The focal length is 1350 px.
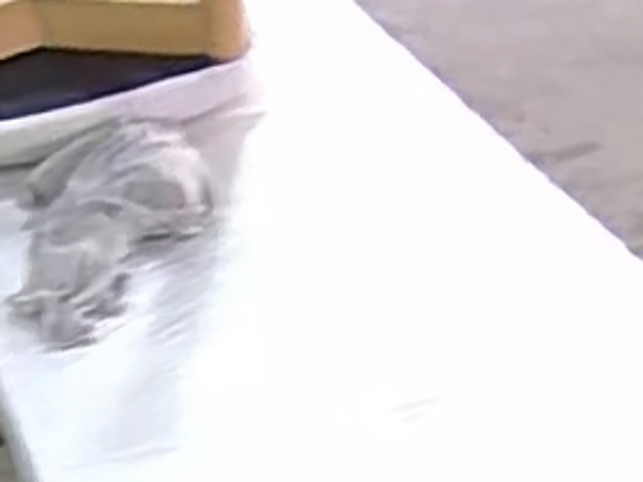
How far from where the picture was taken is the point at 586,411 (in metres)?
0.977

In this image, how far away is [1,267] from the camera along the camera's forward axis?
3.687 ft

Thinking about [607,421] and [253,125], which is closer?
[607,421]

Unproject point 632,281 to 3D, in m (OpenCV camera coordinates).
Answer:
(0.246, 0.031, 1.080)

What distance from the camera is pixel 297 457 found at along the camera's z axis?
0.950 meters

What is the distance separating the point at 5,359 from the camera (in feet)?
3.487

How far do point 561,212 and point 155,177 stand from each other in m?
0.356

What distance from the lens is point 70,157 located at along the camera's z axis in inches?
47.41

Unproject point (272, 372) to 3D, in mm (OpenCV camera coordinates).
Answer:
(-37, 99, 1014)

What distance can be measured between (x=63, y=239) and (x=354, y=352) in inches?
10.54

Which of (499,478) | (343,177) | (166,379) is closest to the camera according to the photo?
(499,478)

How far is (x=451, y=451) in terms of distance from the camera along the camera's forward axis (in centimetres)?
94.6

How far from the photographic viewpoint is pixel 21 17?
4.007 feet

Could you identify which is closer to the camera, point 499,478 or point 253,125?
point 499,478

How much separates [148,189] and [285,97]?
21.2 cm

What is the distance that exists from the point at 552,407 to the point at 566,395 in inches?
0.61

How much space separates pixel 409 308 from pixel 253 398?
145 mm

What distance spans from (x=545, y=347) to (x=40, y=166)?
48.6 centimetres

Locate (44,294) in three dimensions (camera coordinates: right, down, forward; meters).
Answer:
(-0.221, 0.043, 1.065)

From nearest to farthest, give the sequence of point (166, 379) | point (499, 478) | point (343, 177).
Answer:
point (499, 478) < point (166, 379) < point (343, 177)

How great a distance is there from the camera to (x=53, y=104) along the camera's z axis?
4.076ft

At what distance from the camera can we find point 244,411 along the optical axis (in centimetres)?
98.9

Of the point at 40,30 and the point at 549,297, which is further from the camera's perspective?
the point at 40,30
